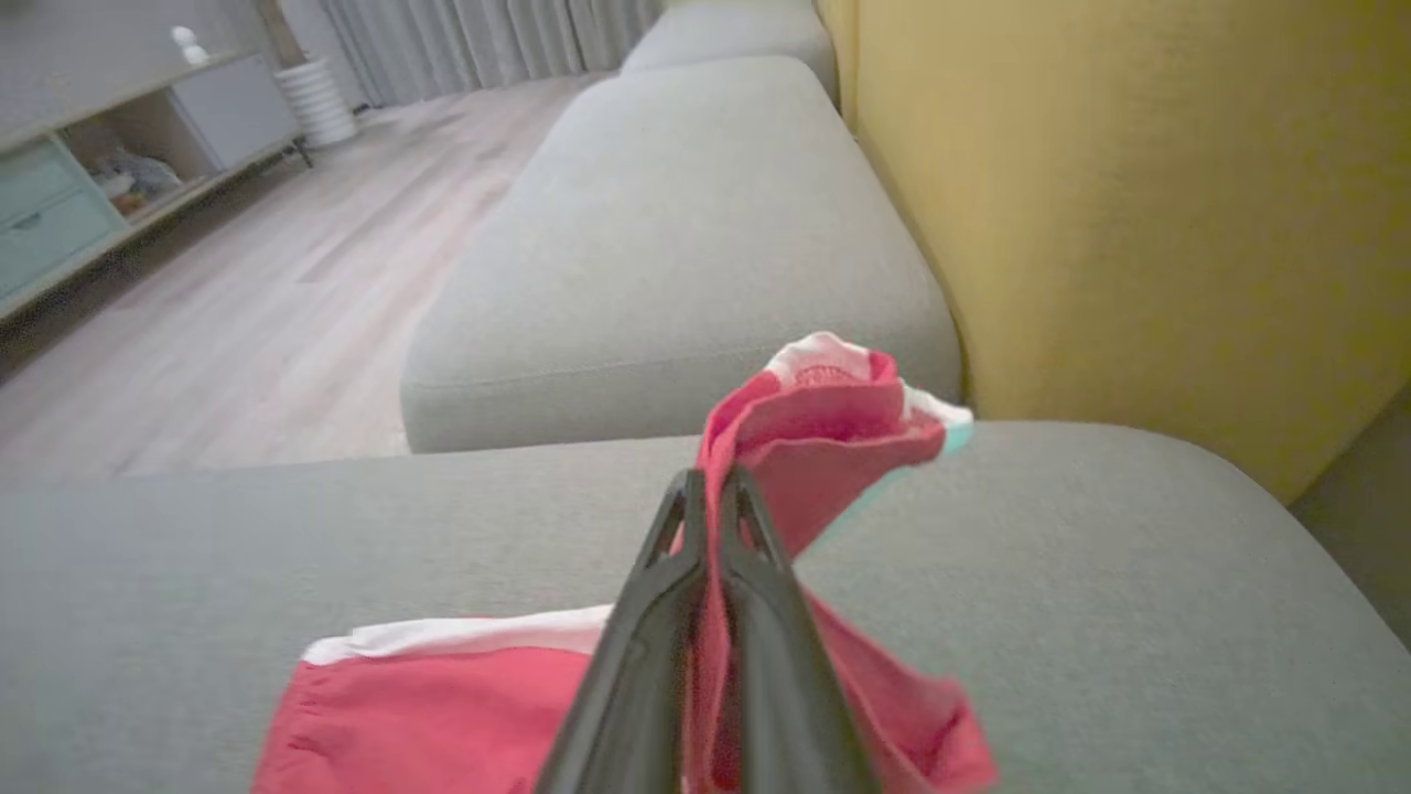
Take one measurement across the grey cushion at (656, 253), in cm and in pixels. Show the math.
True size ~ 50.8 cm
Edges: (449, 281), (900, 221)
Size in the image = sqrt((900 - 449)**2 + (281 - 221)**2) = 455 px
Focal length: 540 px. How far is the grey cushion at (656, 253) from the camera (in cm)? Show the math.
Distance from the camera = focal length * true size / size in the image = 540 * 50.8 / 455 = 60.3 cm
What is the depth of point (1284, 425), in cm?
40.4
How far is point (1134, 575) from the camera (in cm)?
25.5
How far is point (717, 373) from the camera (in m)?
0.486
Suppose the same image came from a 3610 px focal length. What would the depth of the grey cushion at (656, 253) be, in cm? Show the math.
Distance from the camera = focal length * true size / size in the image = 3610 * 50.8 / 455 = 403.1 cm
